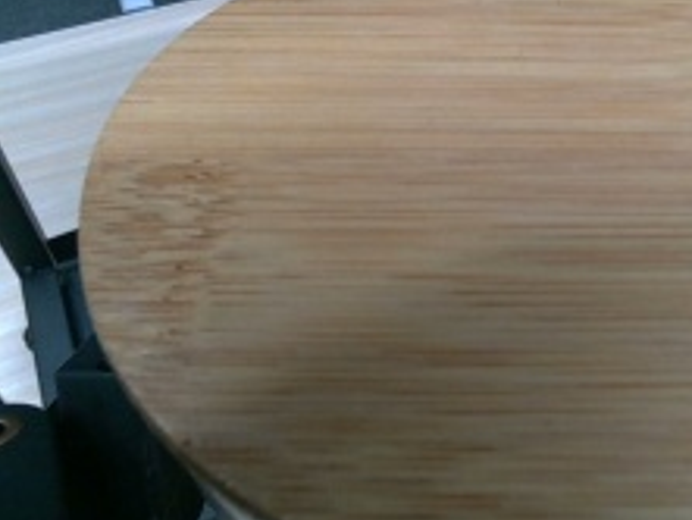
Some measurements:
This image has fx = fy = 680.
Find out if the point at x=23, y=98 is farther than 8.1 inches from the camera
(Y/N)
=> Y
From the camera, how far is the point at x=73, y=302? Report lengths in inches.
=> 7.9 inches
Compute the depth of the point at x=64, y=158 in camera coordinates. Report lengths in inches.
=> 10.5 inches
Tell me how far into the scene the point at x=98, y=61 sits, measured from the camera. Report lengths in inches.
=> 12.3 inches
